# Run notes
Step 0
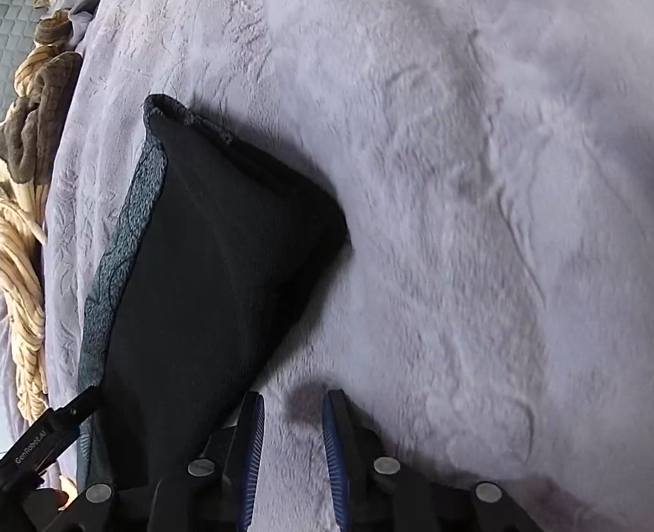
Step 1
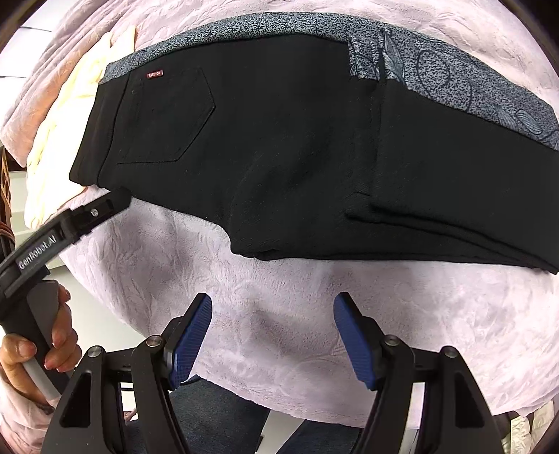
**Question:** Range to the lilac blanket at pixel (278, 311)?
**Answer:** around 16.8 centimeters

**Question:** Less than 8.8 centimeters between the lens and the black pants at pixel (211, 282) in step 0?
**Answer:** no

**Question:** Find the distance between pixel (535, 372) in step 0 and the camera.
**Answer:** around 7.3 centimeters

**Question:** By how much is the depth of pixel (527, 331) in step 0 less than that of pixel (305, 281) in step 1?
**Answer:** 8.8 centimeters

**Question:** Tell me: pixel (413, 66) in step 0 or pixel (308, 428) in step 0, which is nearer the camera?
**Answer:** pixel (413, 66) in step 0

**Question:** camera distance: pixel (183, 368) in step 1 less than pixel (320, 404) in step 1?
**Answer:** yes

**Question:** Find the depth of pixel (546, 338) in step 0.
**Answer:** around 7.2 centimeters

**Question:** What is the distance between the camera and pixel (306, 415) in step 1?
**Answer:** around 16.2 centimeters

